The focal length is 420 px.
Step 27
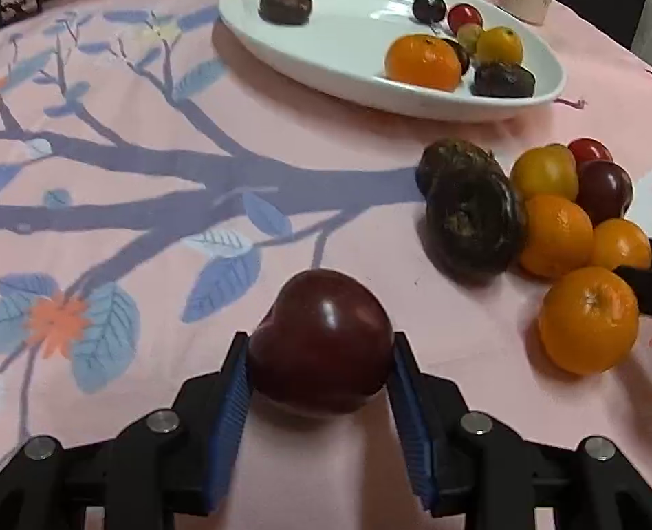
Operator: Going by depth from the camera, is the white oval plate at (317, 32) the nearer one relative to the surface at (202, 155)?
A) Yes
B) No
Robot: B) No
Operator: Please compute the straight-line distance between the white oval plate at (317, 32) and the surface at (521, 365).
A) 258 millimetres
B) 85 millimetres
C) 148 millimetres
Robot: A) 258 millimetres
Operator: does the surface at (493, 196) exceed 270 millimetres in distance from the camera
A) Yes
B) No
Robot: B) No
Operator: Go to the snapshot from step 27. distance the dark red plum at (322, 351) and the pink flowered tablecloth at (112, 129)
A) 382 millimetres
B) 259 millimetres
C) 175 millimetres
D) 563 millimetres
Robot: C) 175 millimetres
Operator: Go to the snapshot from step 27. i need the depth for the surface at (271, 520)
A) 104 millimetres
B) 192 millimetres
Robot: A) 104 millimetres
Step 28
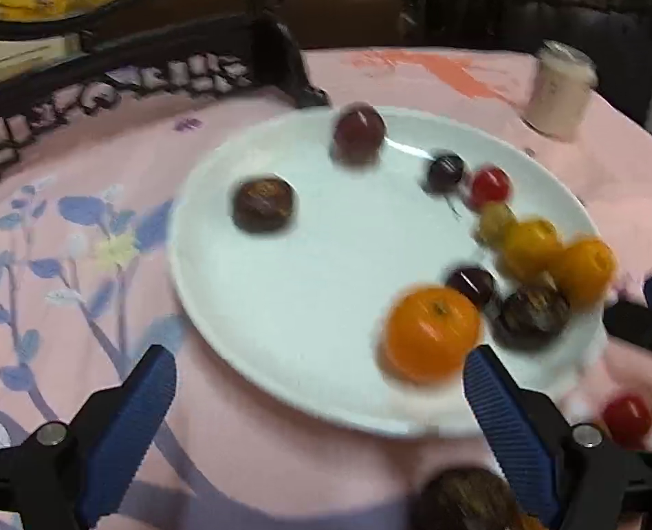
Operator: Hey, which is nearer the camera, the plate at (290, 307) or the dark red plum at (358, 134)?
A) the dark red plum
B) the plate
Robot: B) the plate
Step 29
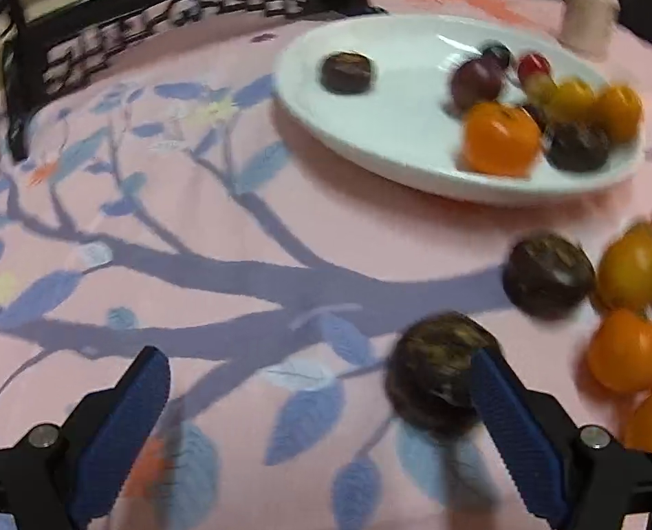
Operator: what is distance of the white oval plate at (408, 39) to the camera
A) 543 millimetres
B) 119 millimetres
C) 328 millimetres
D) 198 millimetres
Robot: C) 328 millimetres
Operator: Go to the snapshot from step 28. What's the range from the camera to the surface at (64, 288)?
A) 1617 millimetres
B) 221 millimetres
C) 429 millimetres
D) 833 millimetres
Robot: B) 221 millimetres
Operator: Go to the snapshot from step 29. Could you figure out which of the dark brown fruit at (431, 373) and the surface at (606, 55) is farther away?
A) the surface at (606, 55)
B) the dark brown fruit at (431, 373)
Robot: A) the surface at (606, 55)
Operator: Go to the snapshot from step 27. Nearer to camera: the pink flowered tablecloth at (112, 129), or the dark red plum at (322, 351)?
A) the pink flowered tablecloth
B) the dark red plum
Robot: B) the dark red plum
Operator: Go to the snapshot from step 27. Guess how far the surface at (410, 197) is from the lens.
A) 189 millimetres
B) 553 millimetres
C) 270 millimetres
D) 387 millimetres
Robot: A) 189 millimetres
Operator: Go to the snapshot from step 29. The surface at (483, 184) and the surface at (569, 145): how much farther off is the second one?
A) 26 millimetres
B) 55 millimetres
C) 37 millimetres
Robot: C) 37 millimetres
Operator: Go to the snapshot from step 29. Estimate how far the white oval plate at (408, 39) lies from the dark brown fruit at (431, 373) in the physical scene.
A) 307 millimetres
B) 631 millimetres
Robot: A) 307 millimetres
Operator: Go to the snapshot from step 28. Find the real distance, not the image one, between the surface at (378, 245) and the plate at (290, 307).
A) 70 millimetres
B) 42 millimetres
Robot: A) 70 millimetres
